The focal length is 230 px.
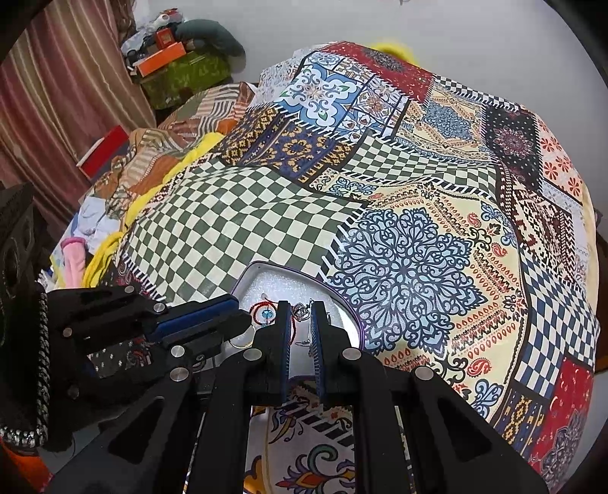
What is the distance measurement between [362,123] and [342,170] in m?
0.111

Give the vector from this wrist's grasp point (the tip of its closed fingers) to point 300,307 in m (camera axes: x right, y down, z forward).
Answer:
(0.002, 0.002, 0.029)

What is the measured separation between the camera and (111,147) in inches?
29.11

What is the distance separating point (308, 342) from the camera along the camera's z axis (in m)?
0.143

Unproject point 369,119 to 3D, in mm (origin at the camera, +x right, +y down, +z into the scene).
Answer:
(115, -208, 316)

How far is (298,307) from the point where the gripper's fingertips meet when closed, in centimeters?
3.0

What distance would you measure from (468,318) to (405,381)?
108mm

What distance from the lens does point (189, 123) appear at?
0.735 meters

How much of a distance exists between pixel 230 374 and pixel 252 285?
0.354 feet

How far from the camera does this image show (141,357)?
16.5 centimetres

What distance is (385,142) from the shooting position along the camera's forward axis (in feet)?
1.029

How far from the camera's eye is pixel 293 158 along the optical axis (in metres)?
0.293

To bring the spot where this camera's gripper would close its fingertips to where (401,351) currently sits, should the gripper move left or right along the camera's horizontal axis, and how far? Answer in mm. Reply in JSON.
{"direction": "right", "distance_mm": 71}

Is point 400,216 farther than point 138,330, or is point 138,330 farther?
point 400,216

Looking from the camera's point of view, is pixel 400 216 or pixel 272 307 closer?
pixel 272 307

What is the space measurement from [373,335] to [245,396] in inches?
4.72

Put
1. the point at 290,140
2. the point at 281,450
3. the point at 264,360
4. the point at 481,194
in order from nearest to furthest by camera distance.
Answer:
the point at 264,360 < the point at 281,450 < the point at 481,194 < the point at 290,140

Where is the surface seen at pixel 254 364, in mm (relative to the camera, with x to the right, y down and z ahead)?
(-14, 39, 73)

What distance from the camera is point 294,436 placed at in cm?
11.4

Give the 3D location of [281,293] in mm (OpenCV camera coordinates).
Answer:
(-11, 30, 167)

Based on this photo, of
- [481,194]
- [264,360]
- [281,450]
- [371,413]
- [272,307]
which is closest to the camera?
[371,413]

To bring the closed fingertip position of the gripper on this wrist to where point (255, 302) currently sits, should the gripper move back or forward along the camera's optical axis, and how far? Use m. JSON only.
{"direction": "forward", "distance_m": 0.039}

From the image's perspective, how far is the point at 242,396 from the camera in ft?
0.193

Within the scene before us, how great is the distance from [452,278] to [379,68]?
45.9 cm

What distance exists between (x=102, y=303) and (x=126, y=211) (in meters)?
0.562

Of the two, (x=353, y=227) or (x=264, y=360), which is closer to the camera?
(x=264, y=360)

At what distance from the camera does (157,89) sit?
3.344 ft
